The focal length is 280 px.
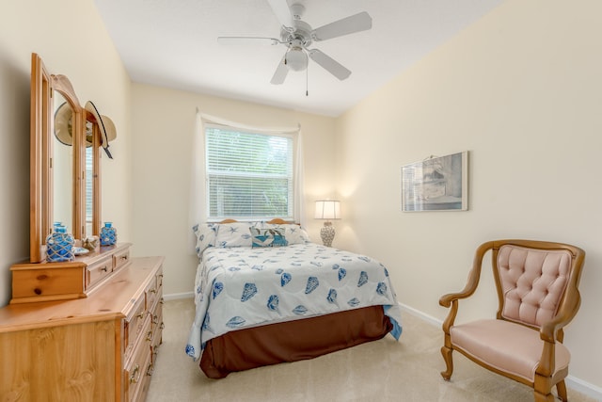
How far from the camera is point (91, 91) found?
2.06 m

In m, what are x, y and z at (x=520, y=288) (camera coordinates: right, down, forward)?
(1.46, 0.58, 1.88)

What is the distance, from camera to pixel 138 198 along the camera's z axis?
3.42 meters

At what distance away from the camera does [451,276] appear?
2594 millimetres

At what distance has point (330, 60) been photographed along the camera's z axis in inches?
91.9

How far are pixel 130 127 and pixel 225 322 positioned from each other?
272 cm

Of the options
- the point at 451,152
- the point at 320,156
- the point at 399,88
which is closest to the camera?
the point at 451,152

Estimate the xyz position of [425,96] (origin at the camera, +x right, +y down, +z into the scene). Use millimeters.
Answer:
(1279, -1071, 2895)

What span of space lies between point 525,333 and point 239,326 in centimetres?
174

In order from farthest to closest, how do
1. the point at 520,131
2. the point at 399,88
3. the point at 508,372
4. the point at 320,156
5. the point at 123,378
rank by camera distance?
the point at 320,156 > the point at 399,88 > the point at 520,131 > the point at 508,372 > the point at 123,378

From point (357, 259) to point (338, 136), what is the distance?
258 cm

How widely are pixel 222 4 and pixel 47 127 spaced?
1.55m

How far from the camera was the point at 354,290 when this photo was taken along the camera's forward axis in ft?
7.52

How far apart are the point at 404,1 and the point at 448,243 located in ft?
6.70

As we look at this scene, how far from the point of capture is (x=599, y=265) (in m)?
1.64

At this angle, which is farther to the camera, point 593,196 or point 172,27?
point 172,27

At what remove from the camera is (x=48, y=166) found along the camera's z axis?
48.5 inches

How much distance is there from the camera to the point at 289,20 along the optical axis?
6.27ft

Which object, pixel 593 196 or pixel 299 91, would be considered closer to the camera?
pixel 593 196

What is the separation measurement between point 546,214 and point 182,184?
143 inches

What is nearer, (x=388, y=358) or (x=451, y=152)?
(x=388, y=358)

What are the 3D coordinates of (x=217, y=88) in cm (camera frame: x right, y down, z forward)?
(-105, -142, 355)

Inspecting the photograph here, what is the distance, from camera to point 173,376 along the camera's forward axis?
1910mm
